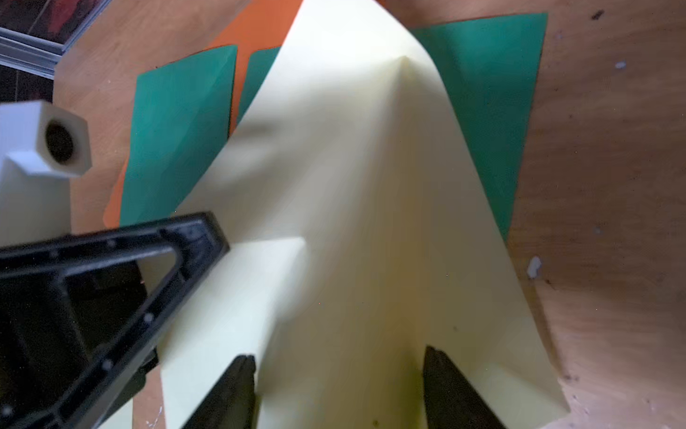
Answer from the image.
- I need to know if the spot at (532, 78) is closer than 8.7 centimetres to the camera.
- nope
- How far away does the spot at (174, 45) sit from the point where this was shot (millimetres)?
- roughly 297 millimetres
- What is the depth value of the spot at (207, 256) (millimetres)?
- roughly 99 millimetres
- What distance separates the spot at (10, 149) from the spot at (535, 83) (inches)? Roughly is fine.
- roughly 8 inches
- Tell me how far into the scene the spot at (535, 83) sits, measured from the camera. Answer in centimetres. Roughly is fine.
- roughly 13 centimetres
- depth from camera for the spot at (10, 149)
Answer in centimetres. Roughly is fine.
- roughly 12 centimetres
